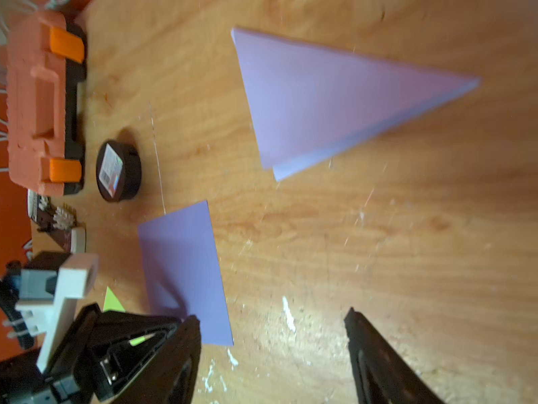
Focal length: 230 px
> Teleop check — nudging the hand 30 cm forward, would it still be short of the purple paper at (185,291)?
No
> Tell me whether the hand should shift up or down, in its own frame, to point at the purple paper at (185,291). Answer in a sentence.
In the gripper's frame, the vertical direction toward the purple paper at (185,291) is down.
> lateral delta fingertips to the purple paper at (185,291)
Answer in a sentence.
The side-to-side move that centers the gripper on the purple paper at (185,291) is 11.0 cm to the left.
